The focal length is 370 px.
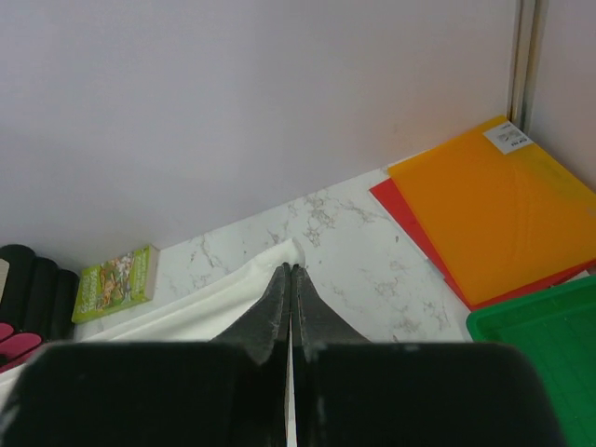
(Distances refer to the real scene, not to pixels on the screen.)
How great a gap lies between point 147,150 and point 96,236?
0.277 metres

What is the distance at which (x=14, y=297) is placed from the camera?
687 mm

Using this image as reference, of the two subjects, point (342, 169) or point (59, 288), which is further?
point (59, 288)

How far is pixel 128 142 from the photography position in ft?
2.028

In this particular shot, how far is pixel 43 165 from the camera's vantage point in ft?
2.063

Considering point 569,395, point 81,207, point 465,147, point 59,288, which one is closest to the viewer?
point 569,395

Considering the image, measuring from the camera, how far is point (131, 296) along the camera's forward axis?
2.508 ft

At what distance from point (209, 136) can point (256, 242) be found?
0.235 metres

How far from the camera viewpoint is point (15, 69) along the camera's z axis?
502mm

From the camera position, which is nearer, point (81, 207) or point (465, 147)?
point (465, 147)

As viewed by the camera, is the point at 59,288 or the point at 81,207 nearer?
the point at 81,207

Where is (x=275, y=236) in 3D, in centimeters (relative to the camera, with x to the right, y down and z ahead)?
(-4.3, 2.4, 74.2)

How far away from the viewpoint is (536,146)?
60.8cm

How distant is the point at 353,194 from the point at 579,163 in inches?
14.42

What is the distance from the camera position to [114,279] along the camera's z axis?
0.814m

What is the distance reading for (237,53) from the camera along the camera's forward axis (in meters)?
0.526

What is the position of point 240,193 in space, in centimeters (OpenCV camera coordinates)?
(-11.3, -6.4, 74.4)

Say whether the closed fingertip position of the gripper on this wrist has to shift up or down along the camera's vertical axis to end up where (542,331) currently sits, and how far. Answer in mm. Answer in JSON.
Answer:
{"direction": "down", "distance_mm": 121}

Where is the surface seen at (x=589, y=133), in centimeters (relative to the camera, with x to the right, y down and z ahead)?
(41.6, -12.8, 50.9)

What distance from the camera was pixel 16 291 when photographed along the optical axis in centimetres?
69.5

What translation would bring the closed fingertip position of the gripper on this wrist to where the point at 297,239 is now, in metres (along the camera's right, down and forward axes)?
(0.004, 0.009, 0.564)

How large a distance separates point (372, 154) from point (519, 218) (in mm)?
279

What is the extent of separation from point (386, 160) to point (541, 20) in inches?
12.47

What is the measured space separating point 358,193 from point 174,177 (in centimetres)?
35.7

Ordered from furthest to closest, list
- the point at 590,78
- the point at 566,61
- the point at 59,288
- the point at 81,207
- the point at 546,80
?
the point at 59,288
the point at 81,207
the point at 546,80
the point at 566,61
the point at 590,78

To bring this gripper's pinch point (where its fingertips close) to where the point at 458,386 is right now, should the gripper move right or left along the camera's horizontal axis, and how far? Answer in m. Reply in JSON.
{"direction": "right", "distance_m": 0.016}

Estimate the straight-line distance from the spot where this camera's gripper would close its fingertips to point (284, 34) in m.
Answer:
0.468
